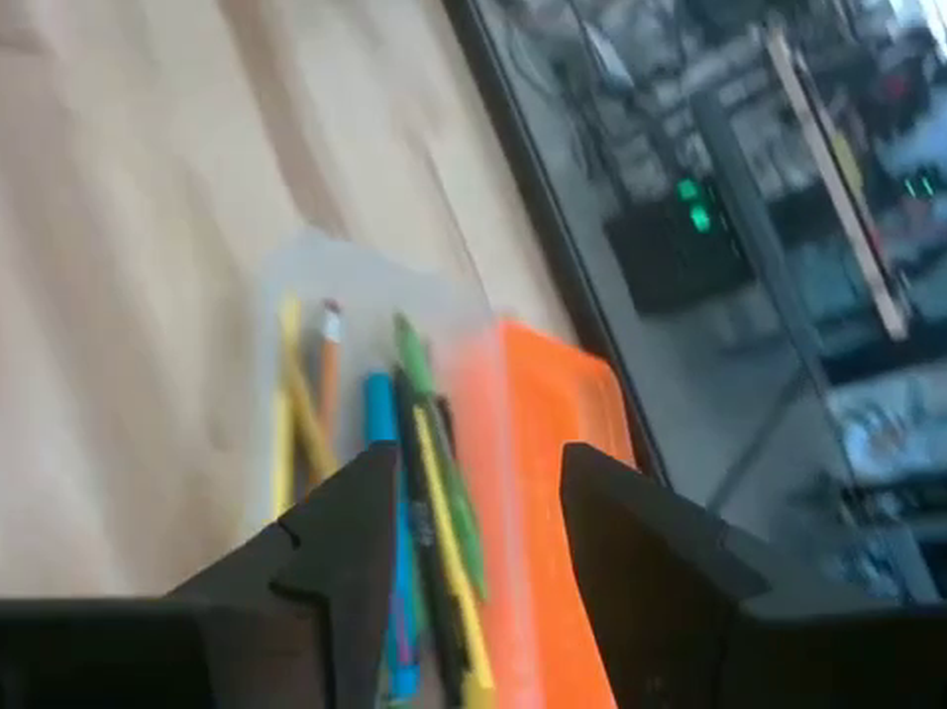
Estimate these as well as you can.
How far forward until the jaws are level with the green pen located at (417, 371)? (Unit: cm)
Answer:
19.1
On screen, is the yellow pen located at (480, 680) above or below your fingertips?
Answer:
Below.
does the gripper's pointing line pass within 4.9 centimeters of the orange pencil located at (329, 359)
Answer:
Nope.
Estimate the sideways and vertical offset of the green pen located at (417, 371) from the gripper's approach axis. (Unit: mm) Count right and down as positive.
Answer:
[-13, 59]
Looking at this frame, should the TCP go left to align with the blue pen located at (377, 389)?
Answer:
Yep.
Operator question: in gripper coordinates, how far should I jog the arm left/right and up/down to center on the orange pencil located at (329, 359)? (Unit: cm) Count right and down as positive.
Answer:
[-5.1, 4.4]
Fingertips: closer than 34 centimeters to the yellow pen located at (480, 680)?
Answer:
Yep.
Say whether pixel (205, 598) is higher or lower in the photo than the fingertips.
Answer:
Lower.
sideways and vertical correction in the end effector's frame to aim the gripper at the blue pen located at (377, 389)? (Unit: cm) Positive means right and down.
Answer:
[-3.0, 5.9]
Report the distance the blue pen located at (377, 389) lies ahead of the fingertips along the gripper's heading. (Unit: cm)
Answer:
16.9
